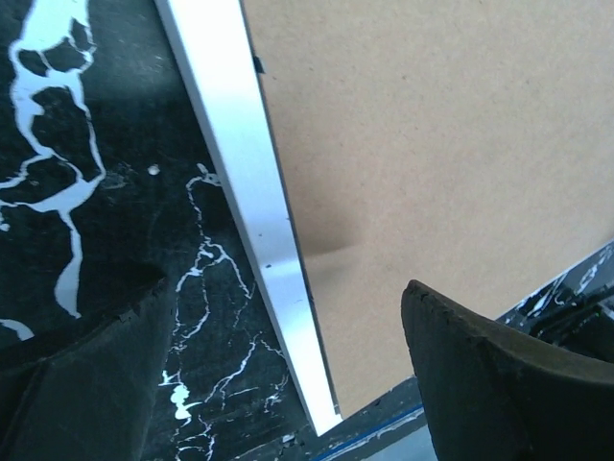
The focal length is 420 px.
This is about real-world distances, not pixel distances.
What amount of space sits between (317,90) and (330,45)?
1.2 cm

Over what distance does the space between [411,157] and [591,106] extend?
0.358ft

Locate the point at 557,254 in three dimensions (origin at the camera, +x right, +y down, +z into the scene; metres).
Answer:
(0.169, 0.016, 0.282)

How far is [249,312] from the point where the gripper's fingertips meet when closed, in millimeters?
38

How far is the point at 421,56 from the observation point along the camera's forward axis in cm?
12.9

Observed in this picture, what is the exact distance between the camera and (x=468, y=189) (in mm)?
183

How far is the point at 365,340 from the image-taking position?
0.212m

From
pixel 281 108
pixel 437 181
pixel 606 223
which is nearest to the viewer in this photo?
pixel 281 108

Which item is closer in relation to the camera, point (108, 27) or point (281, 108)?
point (108, 27)

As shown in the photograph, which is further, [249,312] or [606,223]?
[606,223]

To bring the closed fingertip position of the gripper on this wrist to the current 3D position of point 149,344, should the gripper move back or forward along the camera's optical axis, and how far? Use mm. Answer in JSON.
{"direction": "back", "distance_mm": 31}

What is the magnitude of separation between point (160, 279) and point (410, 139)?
0.321ft

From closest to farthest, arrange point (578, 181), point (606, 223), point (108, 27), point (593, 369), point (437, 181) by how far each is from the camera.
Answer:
point (593, 369), point (108, 27), point (437, 181), point (578, 181), point (606, 223)

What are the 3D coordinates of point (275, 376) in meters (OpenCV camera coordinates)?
(-0.017, 0.078, 0.222)

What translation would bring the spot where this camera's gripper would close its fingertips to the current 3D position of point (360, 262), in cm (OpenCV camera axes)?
(2.9, -0.6, 2.3)

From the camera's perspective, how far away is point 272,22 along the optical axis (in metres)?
0.100

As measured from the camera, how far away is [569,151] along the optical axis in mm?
210

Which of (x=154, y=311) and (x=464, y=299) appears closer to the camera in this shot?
(x=154, y=311)

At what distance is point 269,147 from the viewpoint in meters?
0.119

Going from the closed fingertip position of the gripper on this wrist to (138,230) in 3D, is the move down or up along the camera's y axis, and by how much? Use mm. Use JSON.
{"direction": "up", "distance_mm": 19}

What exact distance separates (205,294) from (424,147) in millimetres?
99

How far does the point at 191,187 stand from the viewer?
0.129 meters

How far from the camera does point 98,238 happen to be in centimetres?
12.2

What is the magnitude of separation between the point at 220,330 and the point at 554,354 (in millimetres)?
129

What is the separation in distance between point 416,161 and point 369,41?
2.08 inches

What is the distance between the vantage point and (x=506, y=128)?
172 mm

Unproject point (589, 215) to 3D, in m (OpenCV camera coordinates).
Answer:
(0.183, -0.010, 0.272)
